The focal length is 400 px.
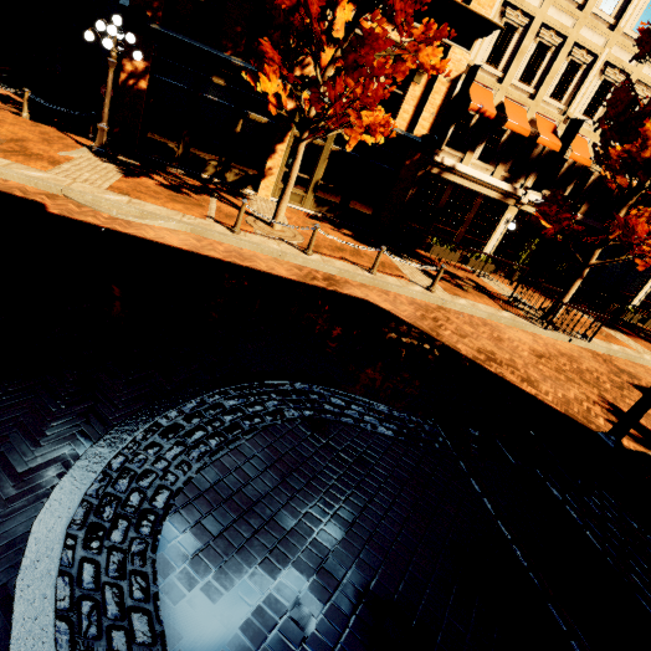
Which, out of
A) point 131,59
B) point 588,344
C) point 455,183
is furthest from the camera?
point 455,183

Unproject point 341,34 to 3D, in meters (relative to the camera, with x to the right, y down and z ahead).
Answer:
(0.37, -7.38, 9.88)

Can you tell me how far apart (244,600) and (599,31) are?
20.7m

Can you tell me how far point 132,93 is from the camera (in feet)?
40.8

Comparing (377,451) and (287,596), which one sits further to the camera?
(377,451)

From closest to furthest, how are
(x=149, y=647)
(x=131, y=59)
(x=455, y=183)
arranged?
(x=149, y=647), (x=131, y=59), (x=455, y=183)

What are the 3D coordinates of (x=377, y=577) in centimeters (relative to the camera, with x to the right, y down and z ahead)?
(42, 211, 344)

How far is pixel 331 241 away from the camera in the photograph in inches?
513

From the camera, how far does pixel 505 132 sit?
16414mm

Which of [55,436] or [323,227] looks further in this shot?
[323,227]

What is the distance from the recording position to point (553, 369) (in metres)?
10.5

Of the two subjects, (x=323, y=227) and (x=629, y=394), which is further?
(x=323, y=227)

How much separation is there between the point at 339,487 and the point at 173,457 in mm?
1716

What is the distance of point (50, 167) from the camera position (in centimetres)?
909

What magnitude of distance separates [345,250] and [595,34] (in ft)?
42.1

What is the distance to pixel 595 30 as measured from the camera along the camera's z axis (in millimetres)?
15036

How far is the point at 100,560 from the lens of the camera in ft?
9.05

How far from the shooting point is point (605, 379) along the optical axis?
11.5m

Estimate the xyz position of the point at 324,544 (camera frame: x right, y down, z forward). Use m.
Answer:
(-0.02, 1.92, 3.55)

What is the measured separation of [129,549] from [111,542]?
148mm

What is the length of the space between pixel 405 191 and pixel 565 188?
7670mm

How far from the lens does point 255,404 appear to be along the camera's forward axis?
483 centimetres

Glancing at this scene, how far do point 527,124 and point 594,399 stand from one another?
36.5 feet
